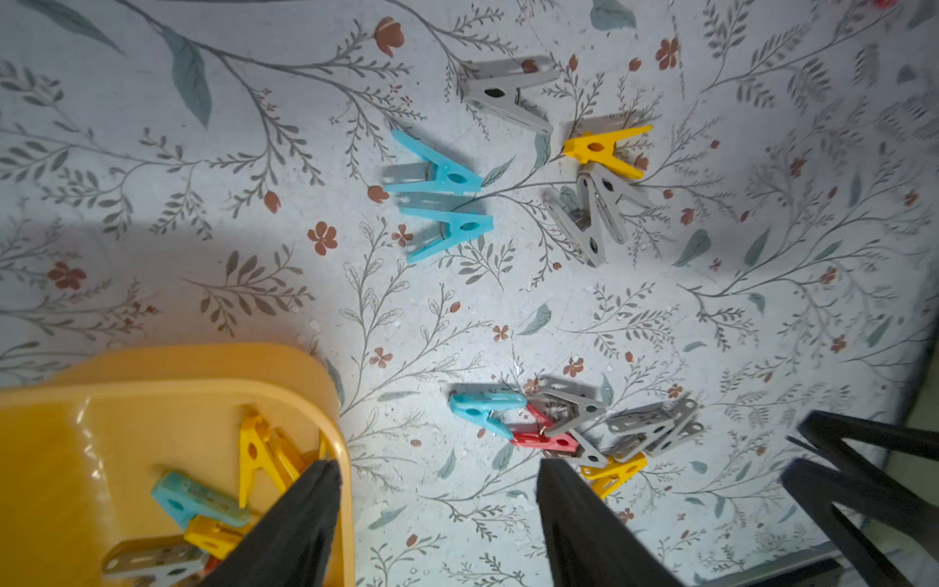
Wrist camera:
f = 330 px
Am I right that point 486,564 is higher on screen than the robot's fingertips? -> No.
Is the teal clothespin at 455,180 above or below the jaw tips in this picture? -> Above.
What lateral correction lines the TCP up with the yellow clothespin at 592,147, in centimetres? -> Right: 9.4 centimetres.
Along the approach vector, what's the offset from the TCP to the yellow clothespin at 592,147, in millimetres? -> 166 millimetres.
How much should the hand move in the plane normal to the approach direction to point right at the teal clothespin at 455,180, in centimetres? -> Right: 0.5 centimetres, up: 5.5 centimetres.
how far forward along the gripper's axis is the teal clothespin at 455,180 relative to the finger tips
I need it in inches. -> 5.4 inches.
